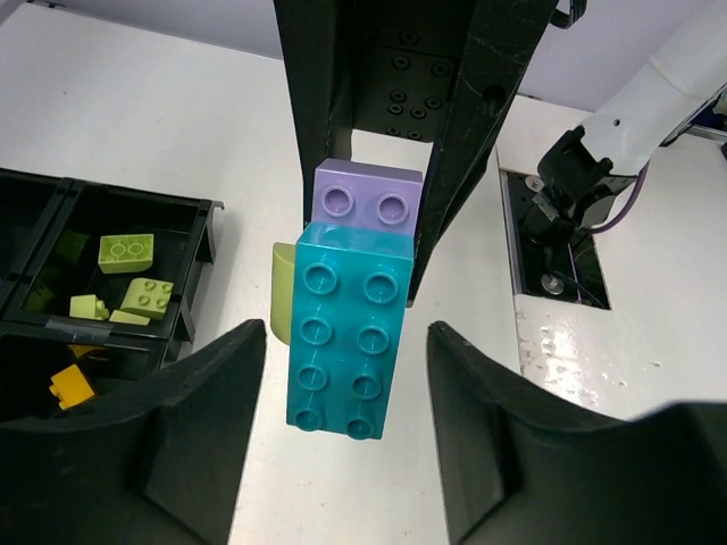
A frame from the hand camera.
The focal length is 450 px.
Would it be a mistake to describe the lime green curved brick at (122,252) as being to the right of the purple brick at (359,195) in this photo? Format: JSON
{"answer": "yes"}
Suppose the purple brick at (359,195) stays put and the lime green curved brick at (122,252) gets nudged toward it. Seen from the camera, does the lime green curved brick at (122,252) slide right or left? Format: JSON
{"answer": "right"}
